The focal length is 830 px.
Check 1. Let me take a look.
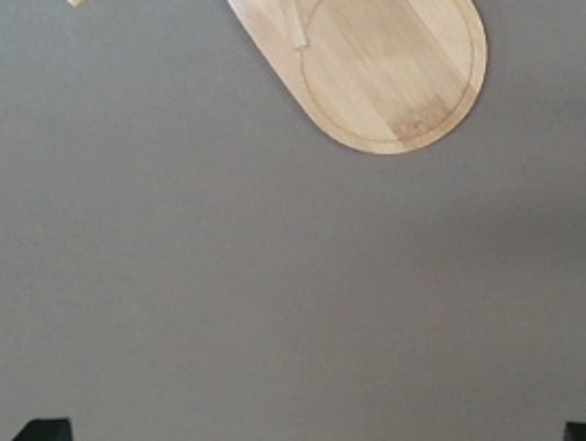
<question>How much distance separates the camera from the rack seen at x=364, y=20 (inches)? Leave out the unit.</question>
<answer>22.2</answer>
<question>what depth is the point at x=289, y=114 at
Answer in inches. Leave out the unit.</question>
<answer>23.3</answer>
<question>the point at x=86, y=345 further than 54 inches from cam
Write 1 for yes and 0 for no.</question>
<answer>0</answer>
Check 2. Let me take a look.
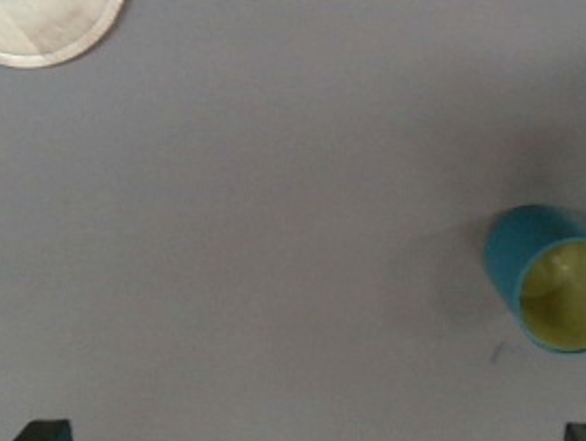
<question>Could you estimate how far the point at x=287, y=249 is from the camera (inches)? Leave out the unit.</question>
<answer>24.5</answer>
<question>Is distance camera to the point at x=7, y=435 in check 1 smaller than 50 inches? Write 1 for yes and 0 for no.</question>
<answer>1</answer>
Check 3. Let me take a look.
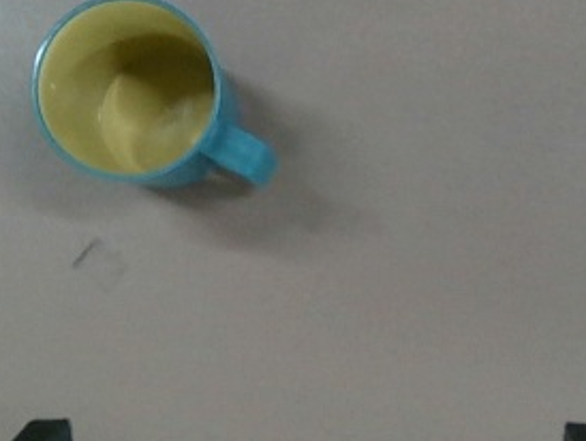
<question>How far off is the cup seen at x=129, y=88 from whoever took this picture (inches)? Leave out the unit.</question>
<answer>17.9</answer>
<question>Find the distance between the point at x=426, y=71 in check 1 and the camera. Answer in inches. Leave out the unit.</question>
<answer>22.3</answer>
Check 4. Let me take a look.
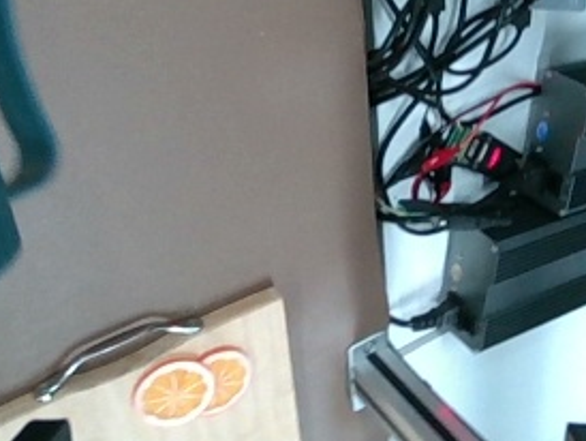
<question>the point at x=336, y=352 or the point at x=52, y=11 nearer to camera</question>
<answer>point at x=52, y=11</answer>
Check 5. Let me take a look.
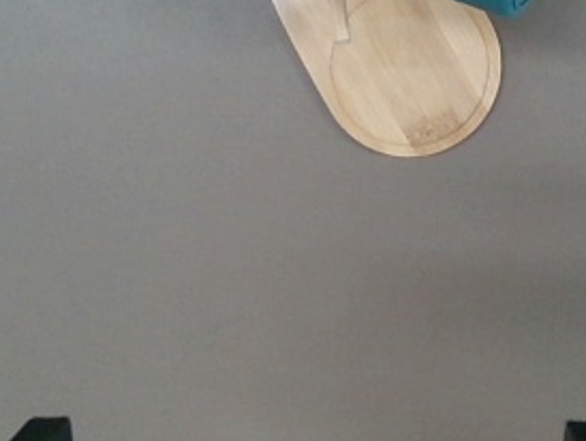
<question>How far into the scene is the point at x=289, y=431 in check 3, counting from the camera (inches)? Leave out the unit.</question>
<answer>17.8</answer>
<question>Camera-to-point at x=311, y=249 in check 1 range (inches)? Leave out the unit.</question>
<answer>24.1</answer>
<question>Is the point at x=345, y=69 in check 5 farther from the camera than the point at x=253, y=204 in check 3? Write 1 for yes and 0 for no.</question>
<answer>1</answer>
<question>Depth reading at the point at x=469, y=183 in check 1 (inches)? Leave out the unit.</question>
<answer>23.3</answer>
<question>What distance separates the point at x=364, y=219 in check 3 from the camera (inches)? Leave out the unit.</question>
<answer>17.9</answer>
